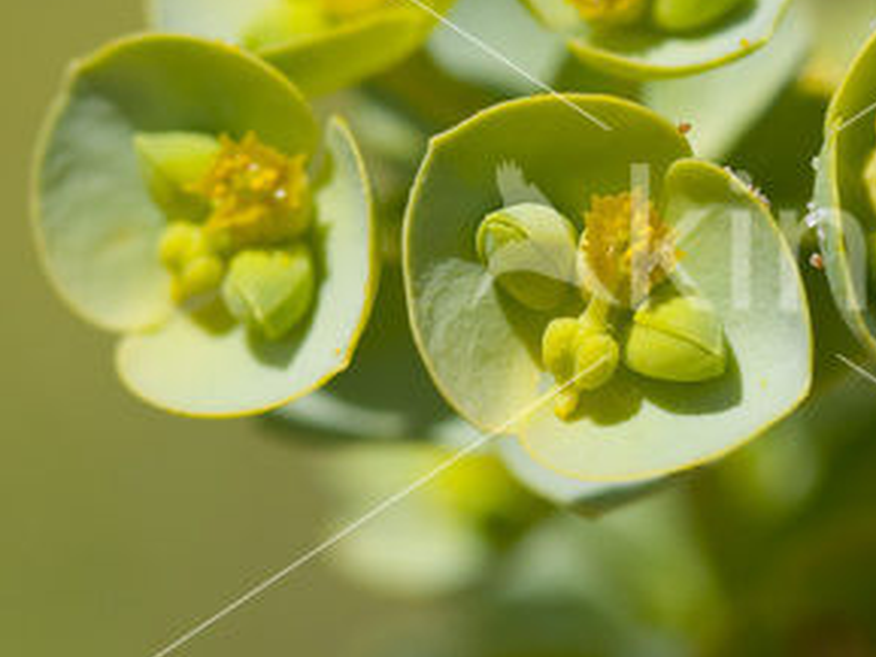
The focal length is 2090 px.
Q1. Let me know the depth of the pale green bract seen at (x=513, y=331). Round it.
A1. Approximately 5 centimeters.

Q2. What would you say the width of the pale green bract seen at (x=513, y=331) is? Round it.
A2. 1 centimeter or so.

